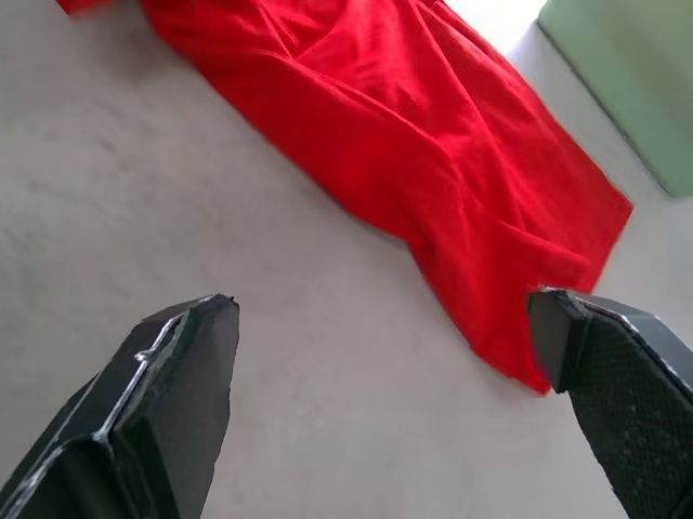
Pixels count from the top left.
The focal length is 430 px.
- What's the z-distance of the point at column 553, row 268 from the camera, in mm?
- 225 millimetres or so.
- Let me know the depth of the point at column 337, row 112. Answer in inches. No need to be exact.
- 7 inches.
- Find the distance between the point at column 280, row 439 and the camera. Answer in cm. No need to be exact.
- 15 centimetres.
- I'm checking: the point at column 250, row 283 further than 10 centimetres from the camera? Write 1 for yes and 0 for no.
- 1
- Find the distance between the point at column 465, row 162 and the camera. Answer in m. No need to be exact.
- Roughly 0.24 metres from the viewpoint.
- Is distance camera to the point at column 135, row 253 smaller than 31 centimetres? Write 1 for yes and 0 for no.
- 1
